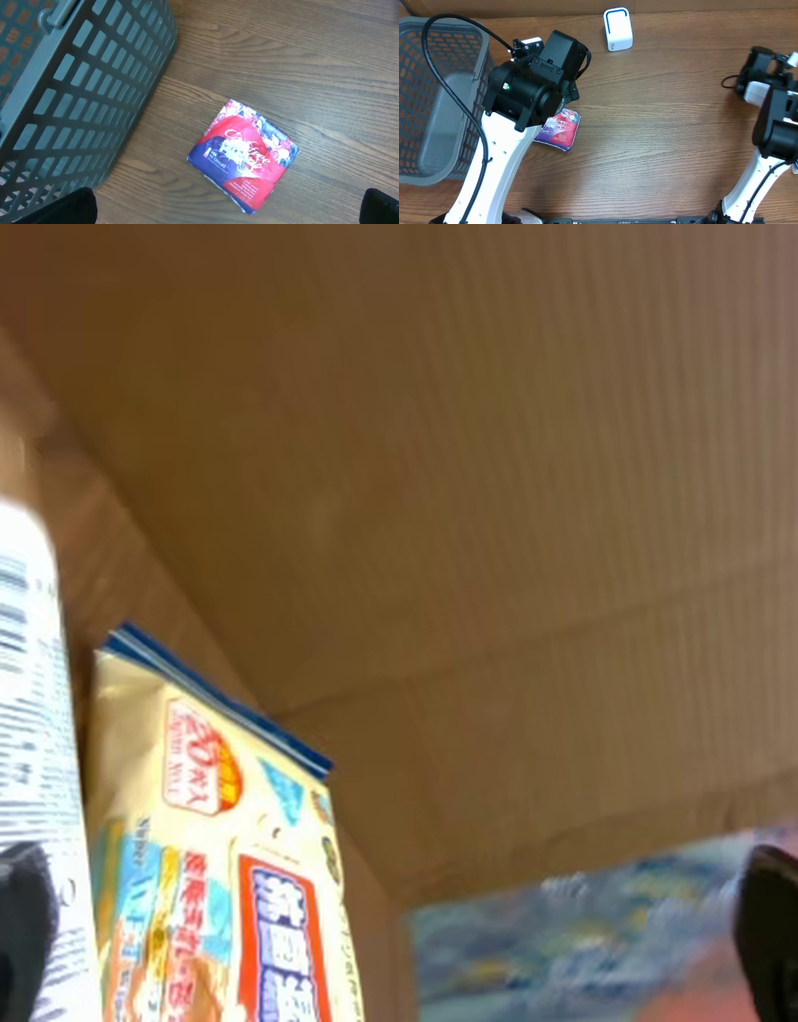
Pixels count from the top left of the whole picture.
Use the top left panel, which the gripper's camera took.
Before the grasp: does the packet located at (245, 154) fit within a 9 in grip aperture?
Yes

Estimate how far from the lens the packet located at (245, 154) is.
~14.5 in

